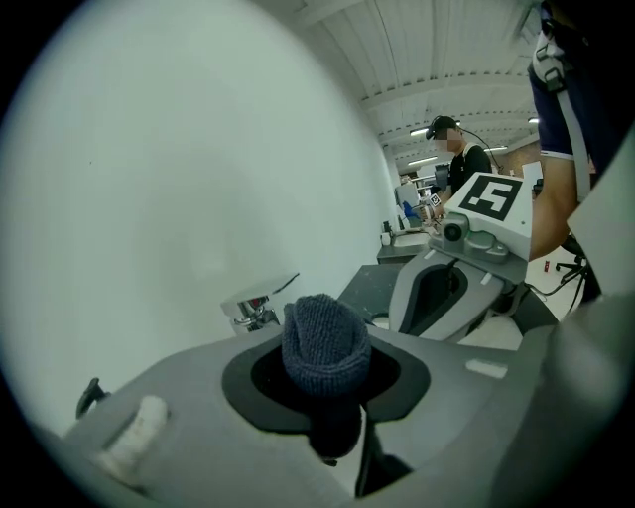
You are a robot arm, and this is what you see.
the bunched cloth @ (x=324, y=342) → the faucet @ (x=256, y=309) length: 109 millimetres
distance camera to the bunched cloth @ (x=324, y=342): 59 millimetres
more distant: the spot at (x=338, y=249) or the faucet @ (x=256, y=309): The spot at (x=338, y=249)
